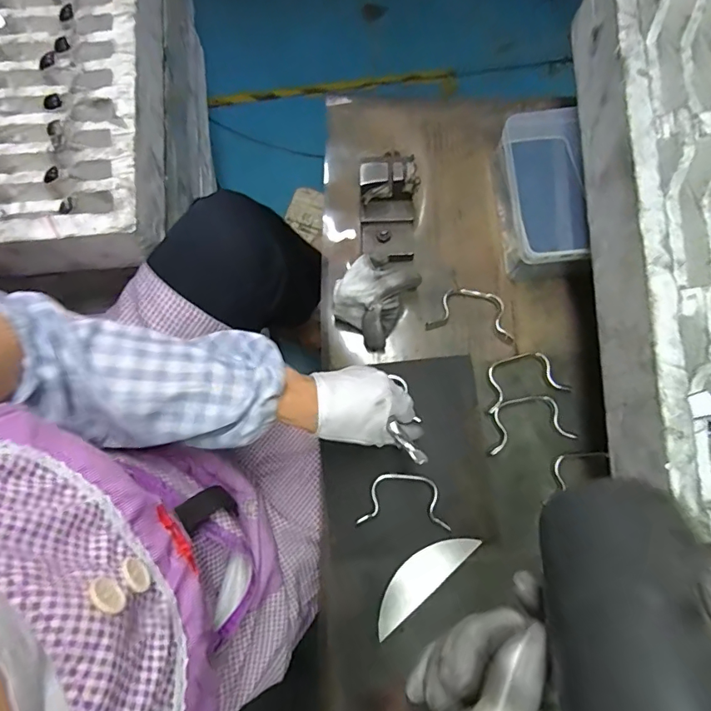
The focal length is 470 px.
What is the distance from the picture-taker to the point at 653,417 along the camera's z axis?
1.228ft

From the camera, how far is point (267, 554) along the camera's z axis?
0.52 metres

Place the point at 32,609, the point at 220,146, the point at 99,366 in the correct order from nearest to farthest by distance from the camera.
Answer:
the point at 32,609, the point at 99,366, the point at 220,146

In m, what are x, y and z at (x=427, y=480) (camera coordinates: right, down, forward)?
(0.076, 0.133, 0.503)

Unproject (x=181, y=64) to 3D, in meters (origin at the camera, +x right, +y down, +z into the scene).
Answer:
(-0.242, -0.404, 0.658)

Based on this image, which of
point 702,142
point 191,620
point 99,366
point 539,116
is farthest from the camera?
point 539,116

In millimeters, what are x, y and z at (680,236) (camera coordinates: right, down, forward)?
(291, -107, 425)

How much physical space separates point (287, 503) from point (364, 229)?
343 millimetres

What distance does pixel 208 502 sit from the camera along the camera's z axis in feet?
1.46

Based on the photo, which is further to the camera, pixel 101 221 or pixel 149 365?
pixel 101 221

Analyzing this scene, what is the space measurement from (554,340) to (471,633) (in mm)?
407

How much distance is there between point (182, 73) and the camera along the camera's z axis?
2.179ft

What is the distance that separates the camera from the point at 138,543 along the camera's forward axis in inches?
10.86

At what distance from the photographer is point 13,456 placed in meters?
0.24

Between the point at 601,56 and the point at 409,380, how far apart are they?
37.8cm

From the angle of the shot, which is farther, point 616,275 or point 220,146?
point 220,146

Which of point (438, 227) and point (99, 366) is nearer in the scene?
point (99, 366)

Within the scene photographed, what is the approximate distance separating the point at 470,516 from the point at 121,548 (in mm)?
361

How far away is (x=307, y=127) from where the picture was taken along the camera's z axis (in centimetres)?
152.5

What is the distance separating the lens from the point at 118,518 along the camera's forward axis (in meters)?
0.28

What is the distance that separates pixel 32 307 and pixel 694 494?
0.51 metres

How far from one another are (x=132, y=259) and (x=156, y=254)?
1.44 inches

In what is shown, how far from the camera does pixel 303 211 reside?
102.9cm
